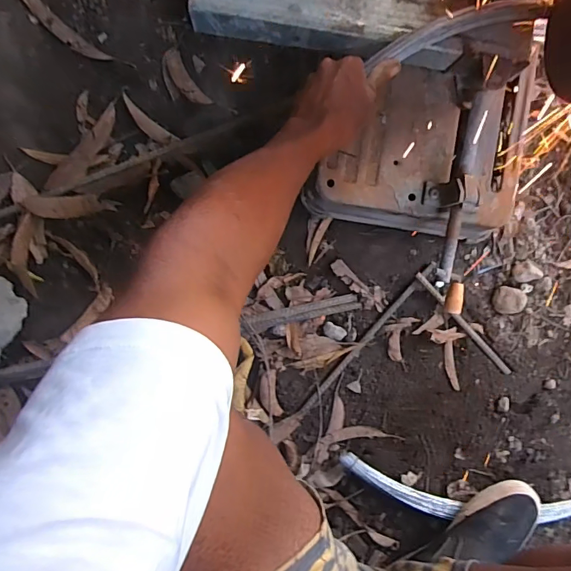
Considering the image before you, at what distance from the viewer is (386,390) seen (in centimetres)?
64.0

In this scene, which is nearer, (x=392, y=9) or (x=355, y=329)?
(x=392, y=9)

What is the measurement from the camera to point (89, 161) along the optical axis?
2.076 ft

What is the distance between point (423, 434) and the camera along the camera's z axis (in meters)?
0.637

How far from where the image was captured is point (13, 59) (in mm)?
626

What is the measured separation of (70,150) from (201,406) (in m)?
0.552

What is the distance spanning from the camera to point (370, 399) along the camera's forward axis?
2.095 ft

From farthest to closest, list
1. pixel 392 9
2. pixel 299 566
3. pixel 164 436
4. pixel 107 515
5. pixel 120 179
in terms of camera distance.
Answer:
1. pixel 120 179
2. pixel 392 9
3. pixel 299 566
4. pixel 164 436
5. pixel 107 515

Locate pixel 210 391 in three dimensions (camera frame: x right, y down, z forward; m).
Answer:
(-0.039, 0.057, 0.229)

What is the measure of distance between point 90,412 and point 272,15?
1.552 ft

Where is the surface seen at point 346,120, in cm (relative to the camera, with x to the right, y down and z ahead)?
(6.4, -16.8, 46.3)

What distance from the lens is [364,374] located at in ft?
2.101

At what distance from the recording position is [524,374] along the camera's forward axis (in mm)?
637

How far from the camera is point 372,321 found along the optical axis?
2.112 ft

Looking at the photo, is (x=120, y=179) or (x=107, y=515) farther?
(x=120, y=179)

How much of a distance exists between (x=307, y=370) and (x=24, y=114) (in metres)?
0.525

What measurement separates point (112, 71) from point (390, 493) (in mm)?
706

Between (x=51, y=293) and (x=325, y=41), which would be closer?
(x=325, y=41)

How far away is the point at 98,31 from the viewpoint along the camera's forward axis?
0.638 meters

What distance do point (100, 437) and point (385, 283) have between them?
51.7cm

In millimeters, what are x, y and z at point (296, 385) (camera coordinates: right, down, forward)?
(18, 151, 636)

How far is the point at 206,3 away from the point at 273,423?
1.698 ft

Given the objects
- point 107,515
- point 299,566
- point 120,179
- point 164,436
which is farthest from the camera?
point 120,179
